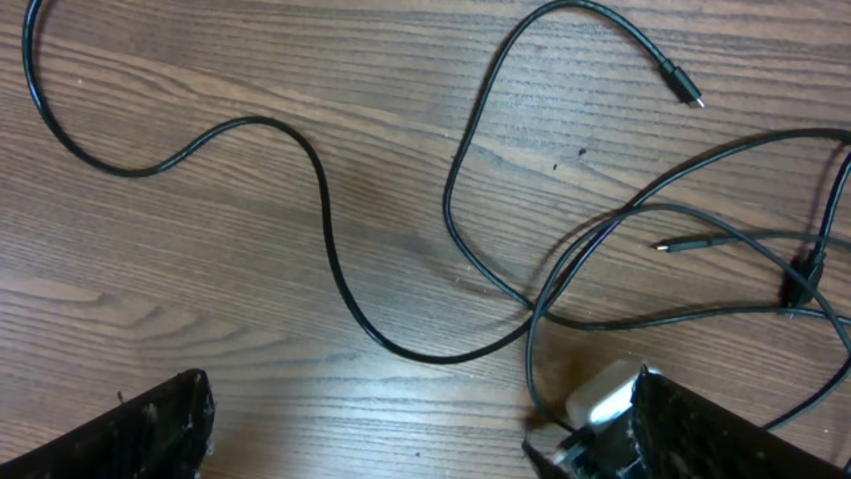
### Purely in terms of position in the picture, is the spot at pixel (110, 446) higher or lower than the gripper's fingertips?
lower

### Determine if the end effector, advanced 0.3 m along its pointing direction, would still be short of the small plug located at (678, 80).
nope

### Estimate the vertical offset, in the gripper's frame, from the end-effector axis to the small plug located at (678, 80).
up 0.045 m

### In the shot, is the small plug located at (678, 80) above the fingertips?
yep

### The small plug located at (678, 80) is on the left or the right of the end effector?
right

